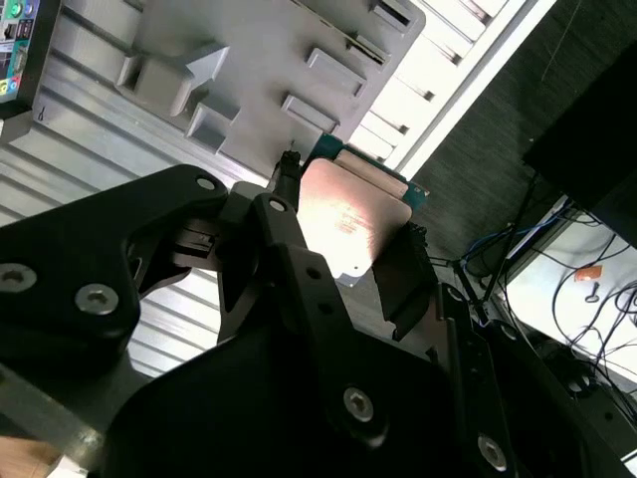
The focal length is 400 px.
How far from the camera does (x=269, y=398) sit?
64 millimetres

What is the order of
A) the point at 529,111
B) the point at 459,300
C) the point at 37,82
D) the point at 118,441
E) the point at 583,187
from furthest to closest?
the point at 529,111
the point at 583,187
the point at 37,82
the point at 459,300
the point at 118,441

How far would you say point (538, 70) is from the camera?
1.154 meters

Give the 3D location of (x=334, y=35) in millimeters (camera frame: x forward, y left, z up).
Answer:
(352, -16, 181)

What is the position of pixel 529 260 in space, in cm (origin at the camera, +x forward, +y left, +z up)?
(134.4, -72.7, -8.0)

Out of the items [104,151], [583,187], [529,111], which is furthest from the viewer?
[529,111]

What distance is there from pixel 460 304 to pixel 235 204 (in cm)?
7.0

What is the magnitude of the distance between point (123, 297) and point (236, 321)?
3.5cm

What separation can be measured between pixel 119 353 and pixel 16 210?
502 millimetres

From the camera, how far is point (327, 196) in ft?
0.461

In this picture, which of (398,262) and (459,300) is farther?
(398,262)

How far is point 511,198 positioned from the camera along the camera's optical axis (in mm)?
1377

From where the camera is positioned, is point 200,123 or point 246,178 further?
point 246,178

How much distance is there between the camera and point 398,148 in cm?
41.4

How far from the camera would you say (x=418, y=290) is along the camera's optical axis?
12.8cm

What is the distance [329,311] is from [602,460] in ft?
0.210

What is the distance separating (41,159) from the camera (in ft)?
1.379

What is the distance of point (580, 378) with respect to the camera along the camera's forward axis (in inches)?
68.98

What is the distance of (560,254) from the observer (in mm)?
1331

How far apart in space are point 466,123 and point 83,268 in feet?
4.360

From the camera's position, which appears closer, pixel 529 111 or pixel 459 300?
pixel 459 300

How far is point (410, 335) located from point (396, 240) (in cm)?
4.4

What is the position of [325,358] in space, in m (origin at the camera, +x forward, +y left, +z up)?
(0.066, -0.002, -0.020)
